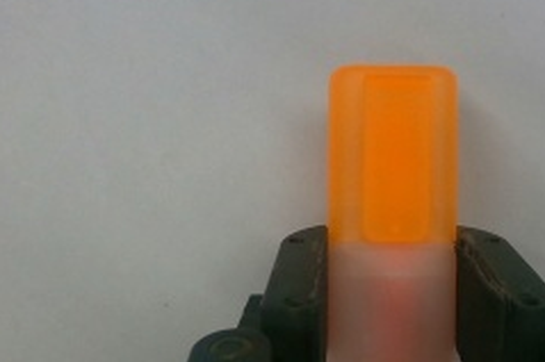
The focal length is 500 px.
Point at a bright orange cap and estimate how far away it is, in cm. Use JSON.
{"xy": [391, 155], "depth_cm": 8.5}
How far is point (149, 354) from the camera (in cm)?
11.5
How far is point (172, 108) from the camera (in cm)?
11.9
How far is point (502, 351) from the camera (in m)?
0.07
